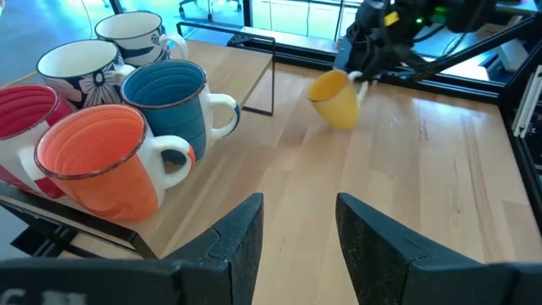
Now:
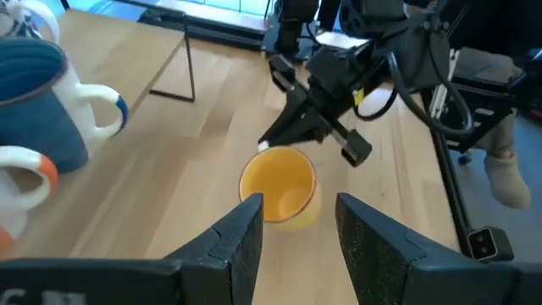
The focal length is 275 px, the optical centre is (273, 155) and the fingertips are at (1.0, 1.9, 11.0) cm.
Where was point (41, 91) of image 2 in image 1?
[192, 96]
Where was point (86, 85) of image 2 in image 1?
[214, 94]
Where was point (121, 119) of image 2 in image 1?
[235, 121]
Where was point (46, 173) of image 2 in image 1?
[190, 157]
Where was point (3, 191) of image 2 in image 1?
[160, 169]
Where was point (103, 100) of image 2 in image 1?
[226, 106]
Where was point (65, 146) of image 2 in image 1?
[195, 142]
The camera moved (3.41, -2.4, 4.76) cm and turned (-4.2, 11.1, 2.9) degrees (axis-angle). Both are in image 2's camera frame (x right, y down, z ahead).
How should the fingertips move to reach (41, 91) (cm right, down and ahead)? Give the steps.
Match in image 1: (192, 96)
Lens distortion: small
Without the rotation = (192, 96) rotated by (4.2, -11.1, -2.9) degrees = (124, 75)
Disparity in x = 124 − 41 = 83 px
Pixels from centre = 124 − 273 = -149 px
Depth = (focal length × move right − pixels from centre × move ahead) ÷ disparity = (275 × 3.41 − (-149) × 4.76) ÷ 83 = (937.75 − (-709.24)) ÷ 83 = 1646.99 ÷ 83 = 19.8 cm
Right of the camera ≈ -17.0 cm
Down from the camera ≈ -4.7 cm
From the fingertips = (right, down, depth) − fingertips = (-17.0, -4.7, 19.8) − (1.0, 1.9, 11.0) = (-18.0, -6.6, 8.8) cm
Is that point where the fingertips would close? no
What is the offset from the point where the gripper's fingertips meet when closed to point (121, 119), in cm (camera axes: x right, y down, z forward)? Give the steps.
Match in image 1: (235, 121)
Lens distortion: small
Without the rotation = (235, 121) rotated by (4.2, -11.1, -2.9) degrees = (175, 102)
Disparity in x = 175 − 121 = 54 px
Pixels from centre = 175 − 273 = -98 px
Depth = (focal length × move right − pixels from centre × move ahead) ÷ disparity = (275 × 3.41 − (-98) × 4.76) ÷ 54 = (937.75 − (-466.48)) ÷ 54 = 1404.23 ÷ 54 = 26.0 cm
Right of the camera = (x − centre x) × depth ÷ focal length = (121 − 273) × 26.0 ÷ 275 = -14.4 cm
Down from the camera = (y − centre y) × depth ÷ focal length = (119 − 155) × 26.0 ÷ 275 = -3.4 cm
From the fingertips = (right, down, depth) − fingertips = (-14.4, -3.4, 26.0) − (1.0, 1.9, 11.0) = (-15.4, -5.3, 15.0) cm
Is that point where the fingertips would close? no
